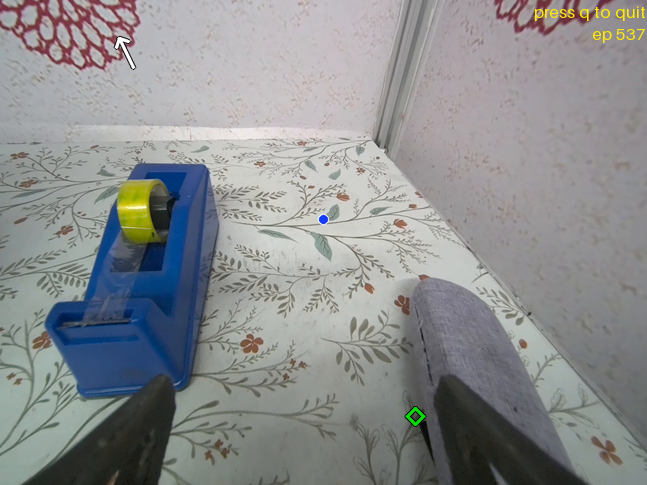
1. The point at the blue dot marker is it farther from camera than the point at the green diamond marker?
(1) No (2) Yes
2
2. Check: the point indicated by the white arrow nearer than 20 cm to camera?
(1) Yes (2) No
2
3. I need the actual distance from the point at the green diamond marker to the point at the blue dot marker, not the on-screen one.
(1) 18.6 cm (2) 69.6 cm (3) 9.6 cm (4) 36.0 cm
1
